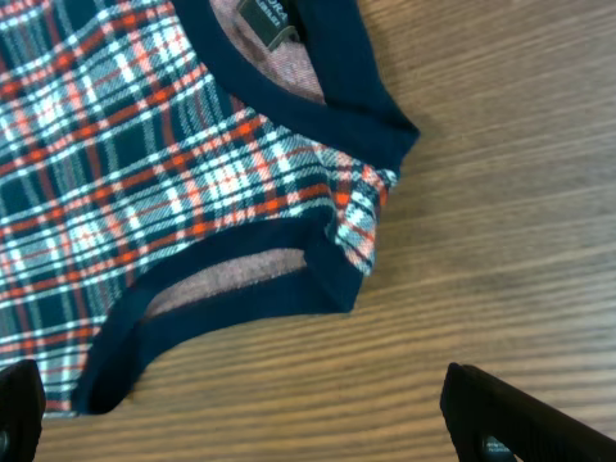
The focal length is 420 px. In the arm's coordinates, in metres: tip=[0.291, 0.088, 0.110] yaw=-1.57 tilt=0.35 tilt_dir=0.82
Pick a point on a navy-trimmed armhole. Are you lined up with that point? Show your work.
Navy-trimmed armhole: pixel (298, 297)
Spot straight below the gripper: (308, 269)
Offset right in the image ≈ -0.007 m
Offset up in the image ≈ -0.020 m
Image right, in the arm's axes = (cos(yaw), sin(yaw)) = (cos(-1.57), sin(-1.57)) = (0.001, -1.000)
Image up, in the arm's axes = (-sin(yaw), cos(yaw)) = (1.000, 0.001)
Move = offset right × image right + offset up × image up = -0.007 × (0.001, -1.000) + (-0.020) × (1.000, 0.001) = (-0.020, 0.007) m
Goal = tip + move = (0.291, 0.088) + (-0.020, 0.007) = (0.271, 0.095) m
Distance to move = √((-0.020)² + 0.007²) = 0.021 m
Lined up (within 0.02 m)? 0.021 ≥ 0.02, so no
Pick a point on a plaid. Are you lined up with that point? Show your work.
Plaid: pixel (58, 153)
Spot straight below the gripper: (308, 269)
Offset right in the image ≈ -0.148 m
Offset up in the image ≈ 0.050 m
Image right, in the arm's axes = (cos(yaw), sin(yaw)) = (cos(-1.57), sin(-1.57)) = (0.001, -1.000)
Image up, in the arm's axes = (-sin(yaw), cos(yaw)) = (1.000, 0.001)
Move = offset right × image right + offset up × image up = -0.148 × (0.001, -1.000) + 0.050 × (1.000, 0.001) = (0.050, 0.148) m
Goal = tip + move = (0.291, 0.088) + (0.050, 0.148) = (0.341, 0.236) m
Distance to move = √(0.050² + 0.148²) = 0.156 m
Lined up (within 0.02 m)? 0.156 ≥ 0.02, so no
